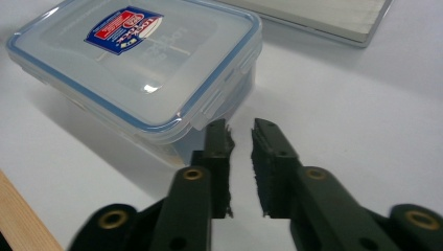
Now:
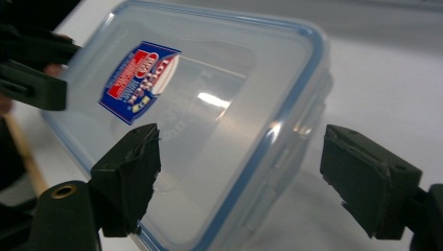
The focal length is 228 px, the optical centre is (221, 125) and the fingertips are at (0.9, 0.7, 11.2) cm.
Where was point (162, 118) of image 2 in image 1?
[147, 52]
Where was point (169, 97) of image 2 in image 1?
[153, 40]
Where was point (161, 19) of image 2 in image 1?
out of view
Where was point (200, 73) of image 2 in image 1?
[178, 29]
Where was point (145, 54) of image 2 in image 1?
[132, 14]
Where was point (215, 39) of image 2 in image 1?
[190, 13]
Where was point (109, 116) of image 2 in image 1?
[95, 51]
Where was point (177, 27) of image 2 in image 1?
[160, 2]
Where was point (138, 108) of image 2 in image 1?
[126, 45]
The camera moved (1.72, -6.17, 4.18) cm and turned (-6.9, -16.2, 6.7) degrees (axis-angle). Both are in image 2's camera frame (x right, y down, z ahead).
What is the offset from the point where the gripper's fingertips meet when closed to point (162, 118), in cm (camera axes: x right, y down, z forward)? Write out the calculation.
Same point in image 1: (147, 52)
Lens distortion: small
Corrected for the turn = (147, 52) rotated by (6.9, 16.2, -6.7) degrees = (203, 31)
Parallax in y = 31 - 118 = -87 px
Pixels from centre = 31 - 125 = -94 px
Depth = (focal length * move down - pixels from centre * move ahead) / parallax = (228 * (-6.17) - (-94) * 4.18) / (-87) = (-1406.76 - (-392.92)) / (-87) = -1013.84 / (-87) = 11.7 cm
Right of the camera = (x - centre x) * depth / focal length = (162 - 221) * 11.7 / 228 = -3.0 cm
Down from the camera = (y - centre y) * depth / focal length = (118 - 125) * 11.7 / 228 = -0.4 cm
From the fingertips = (right, down, depth) - fingertips = (-3.0, -0.4, 11.7) - (0.9, 0.7, 11.2) = (-3.9, -1.1, 0.5) cm
Between the fingers? maybe
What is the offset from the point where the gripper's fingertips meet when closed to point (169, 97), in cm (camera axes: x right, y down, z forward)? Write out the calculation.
Same point in image 1: (153, 40)
Lens distortion: small
Corrected for the turn = (153, 40) rotated by (6.9, 16.2, -6.7) degrees = (207, 17)
Parallax in y = 17 - 97 = -80 px
Pixels from centre = 17 - 125 = -108 px
Depth = (focal length * move down - pixels from centre * move ahead) / parallax = (228 * (-6.17) - (-108) * 4.18) / (-80) = (-1406.76 - (-451.44)) / (-80) = -955.32 / (-80) = 11.9 cm
Right of the camera = (x - centre x) * depth / focal length = (169 - 221) * 11.9 / 228 = -2.7 cm
Down from the camera = (y - centre y) * depth / focal length = (97 - 125) * 11.9 / 228 = -1.5 cm
From the fingertips = (right, down, depth) - fingertips = (-2.7, -1.5, 11.9) - (0.9, 0.7, 11.2) = (-3.6, -2.2, 0.7) cm
Between the fingers? maybe
